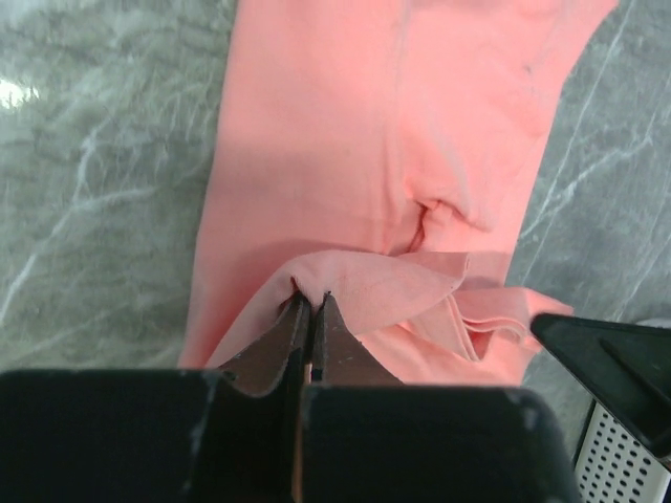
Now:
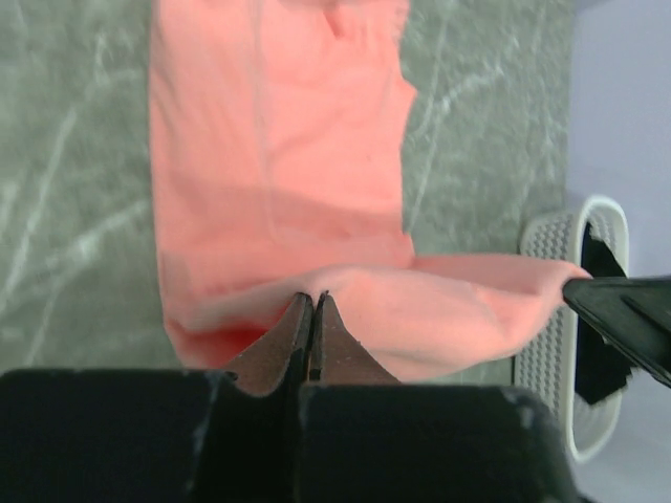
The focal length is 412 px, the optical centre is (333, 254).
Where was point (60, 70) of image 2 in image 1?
[21, 197]
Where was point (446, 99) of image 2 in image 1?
[572, 184]
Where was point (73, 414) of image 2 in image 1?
on the gripper
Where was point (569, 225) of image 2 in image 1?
out of view
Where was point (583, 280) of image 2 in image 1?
moved
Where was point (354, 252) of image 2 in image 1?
hidden
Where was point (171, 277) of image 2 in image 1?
hidden
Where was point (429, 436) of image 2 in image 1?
on the gripper
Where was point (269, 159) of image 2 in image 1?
hidden
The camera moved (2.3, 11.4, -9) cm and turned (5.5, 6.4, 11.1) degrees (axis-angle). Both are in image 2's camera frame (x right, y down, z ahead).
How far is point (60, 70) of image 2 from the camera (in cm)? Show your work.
Match in image 1: (21, 197)
Lens distortion: small
Corrected for the turn = (21, 197) rotated by (-5.5, -6.4, -11.1) degrees = (-60, 305)
Parallax in y = 305 - 70 = 235 px
Pixels from centre = 305 - 254 = 51 px
Depth = (focal length * move down - pixels from centre * move ahead) / parallax = (412 * 11.4 - 51 * (-9)) / 235 = (4696.8 - (-459)) / 235 = 5155.8 / 235 = 21.9 cm
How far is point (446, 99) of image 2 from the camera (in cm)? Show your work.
Match in image 1: (572, 184)
Lens distortion: small
Corrected for the turn = (572, 184) rotated by (-5.5, -6.4, -11.1) degrees = (498, 189)
Parallax in y = 189 - 99 = 90 px
Pixels from centre = 189 - 254 = -65 px
Depth = (focal length * move down - pixels from centre * move ahead) / parallax = (412 * 11.4 - (-65) * (-9)) / 90 = (4696.8 - 585) / 90 = 4111.8 / 90 = 45.7 cm
